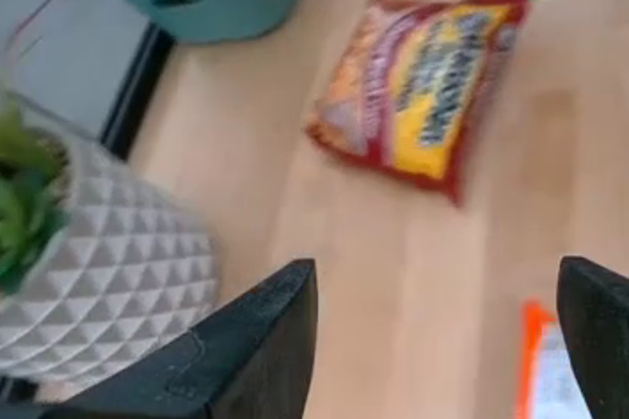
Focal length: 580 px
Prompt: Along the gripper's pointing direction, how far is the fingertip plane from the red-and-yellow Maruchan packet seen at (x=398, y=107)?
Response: around 23.9 cm

